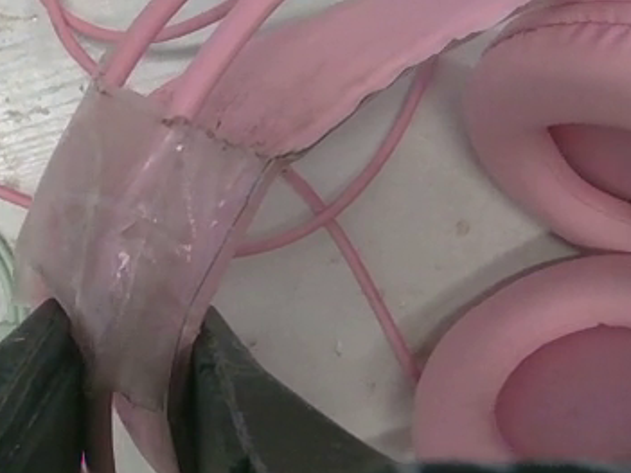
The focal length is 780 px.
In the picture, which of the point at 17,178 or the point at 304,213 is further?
the point at 304,213

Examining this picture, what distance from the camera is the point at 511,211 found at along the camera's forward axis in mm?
280

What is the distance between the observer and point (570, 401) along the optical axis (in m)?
0.25

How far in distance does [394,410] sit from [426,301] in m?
0.04

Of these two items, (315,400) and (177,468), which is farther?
(315,400)

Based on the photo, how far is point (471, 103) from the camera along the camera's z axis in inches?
9.07

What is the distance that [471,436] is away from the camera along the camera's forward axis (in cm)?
24.1

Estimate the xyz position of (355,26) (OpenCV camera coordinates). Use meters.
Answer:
(0.007, -0.040, 0.151)

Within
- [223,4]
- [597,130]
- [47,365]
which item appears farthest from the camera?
[223,4]

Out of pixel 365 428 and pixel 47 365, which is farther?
pixel 365 428

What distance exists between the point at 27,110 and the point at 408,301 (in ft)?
0.47

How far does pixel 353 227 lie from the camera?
26.8 cm

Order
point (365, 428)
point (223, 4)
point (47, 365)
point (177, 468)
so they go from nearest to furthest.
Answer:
1. point (47, 365)
2. point (177, 468)
3. point (223, 4)
4. point (365, 428)

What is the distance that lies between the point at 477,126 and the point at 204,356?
14.7 cm

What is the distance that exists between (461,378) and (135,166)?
15.0cm

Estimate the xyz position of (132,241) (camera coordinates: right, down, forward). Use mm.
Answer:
(-29, 1, 119)

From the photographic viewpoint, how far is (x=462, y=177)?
0.28 metres

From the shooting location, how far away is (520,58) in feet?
0.68

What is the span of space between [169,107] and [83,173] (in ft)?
0.06

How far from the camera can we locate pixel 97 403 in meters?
0.12

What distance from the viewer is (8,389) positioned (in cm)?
9.2

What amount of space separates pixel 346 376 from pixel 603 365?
0.08m

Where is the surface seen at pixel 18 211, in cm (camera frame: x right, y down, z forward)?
(-9.7, -0.8, 24.3)
